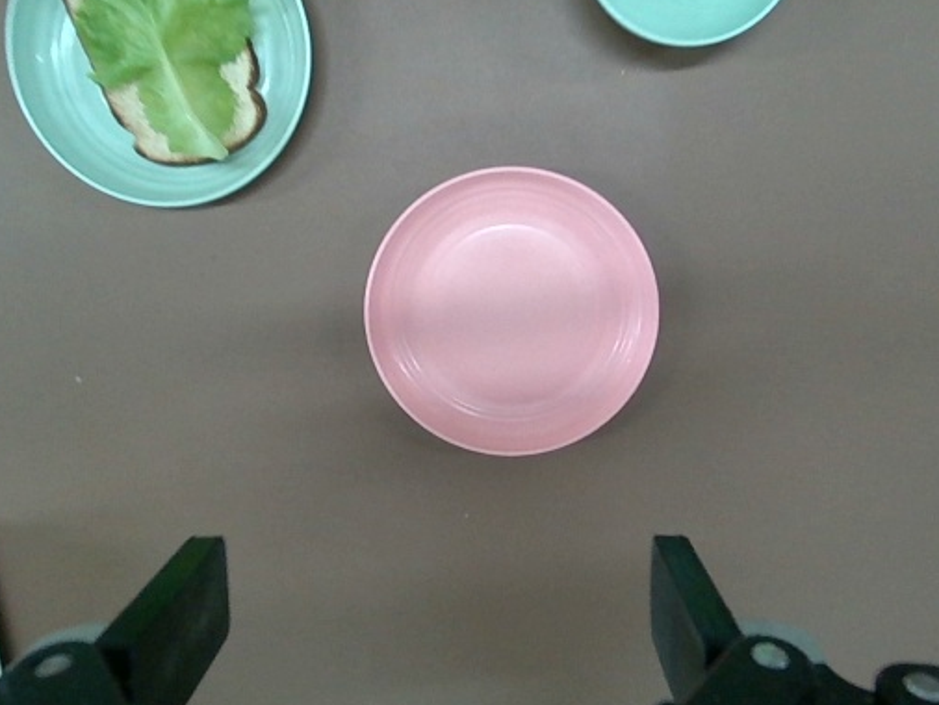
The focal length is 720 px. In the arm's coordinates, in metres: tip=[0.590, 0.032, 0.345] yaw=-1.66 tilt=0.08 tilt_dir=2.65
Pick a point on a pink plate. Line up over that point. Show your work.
Pink plate: at (514, 310)
Where the gripper would land: (487, 289)
Gap right in the picture ≈ 0.018 m
Gap up in the picture ≈ -0.014 m
Picture right, in the arm's axes = (cos(yaw), sin(yaw)) = (cos(-1.66), sin(-1.66)) = (-0.089, -0.996)
Picture up, in the arm's axes = (-sin(yaw), cos(yaw)) = (0.996, -0.089)
Move = gap right · picture right + gap up · picture up = 0.018 · (-0.089, -0.996) + (-0.014) · (0.996, -0.089) = (-0.016, -0.017) m
Target = tip + move = (0.590, 0.032) + (-0.016, -0.017) = (0.574, 0.015) m
Length of the move = √((-0.016)² + (-0.017)²) = 0.023 m
Already lined up (within 0.02 m)? 0.023 ≥ 0.02, so no
